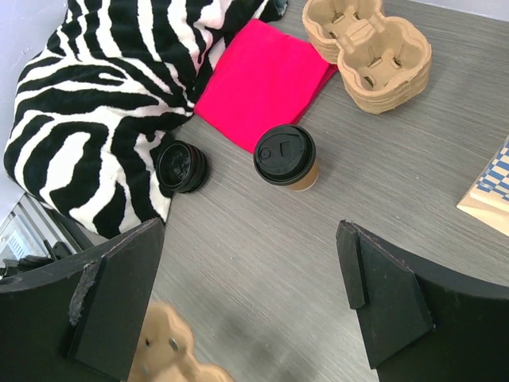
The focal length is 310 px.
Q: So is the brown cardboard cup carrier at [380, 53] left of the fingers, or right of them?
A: right
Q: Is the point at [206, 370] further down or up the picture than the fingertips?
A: down
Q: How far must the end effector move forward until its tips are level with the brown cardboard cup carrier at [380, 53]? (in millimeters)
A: 363 millimeters
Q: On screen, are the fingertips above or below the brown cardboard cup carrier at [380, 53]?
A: below
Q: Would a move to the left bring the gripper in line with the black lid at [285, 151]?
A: no
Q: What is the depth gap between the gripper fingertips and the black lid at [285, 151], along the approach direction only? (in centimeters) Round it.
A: 23 centimeters
